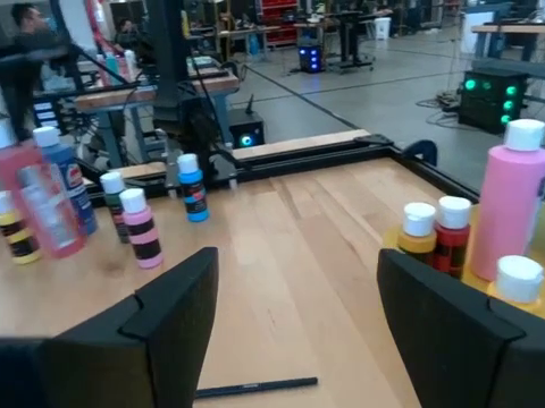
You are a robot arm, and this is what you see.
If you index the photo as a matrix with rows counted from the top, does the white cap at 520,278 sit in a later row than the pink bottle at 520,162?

Yes.

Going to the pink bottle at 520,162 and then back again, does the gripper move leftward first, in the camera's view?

No.

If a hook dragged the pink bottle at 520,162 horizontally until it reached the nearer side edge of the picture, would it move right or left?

Right.

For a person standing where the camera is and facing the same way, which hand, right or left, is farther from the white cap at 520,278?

Left.

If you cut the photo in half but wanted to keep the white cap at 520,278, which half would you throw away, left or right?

Left.

